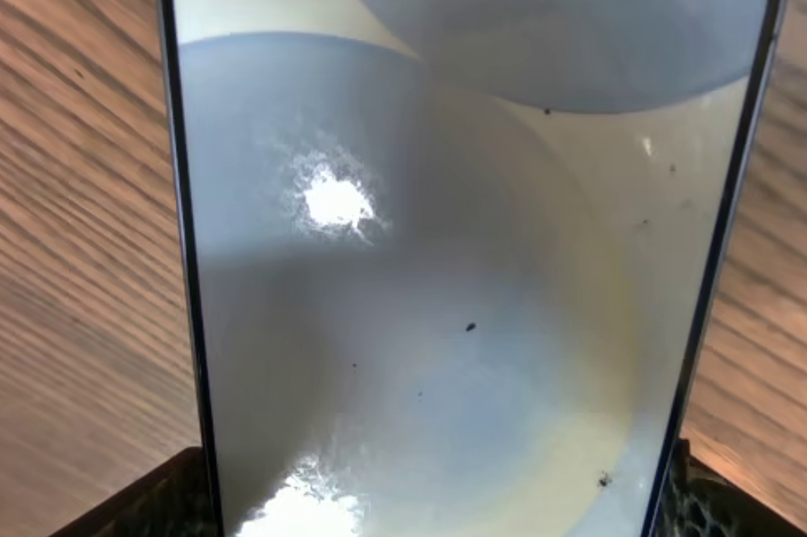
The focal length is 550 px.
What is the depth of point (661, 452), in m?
0.089
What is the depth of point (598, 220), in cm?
7.7
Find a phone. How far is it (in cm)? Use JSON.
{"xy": [462, 145], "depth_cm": 7.4}
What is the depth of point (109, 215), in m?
0.123
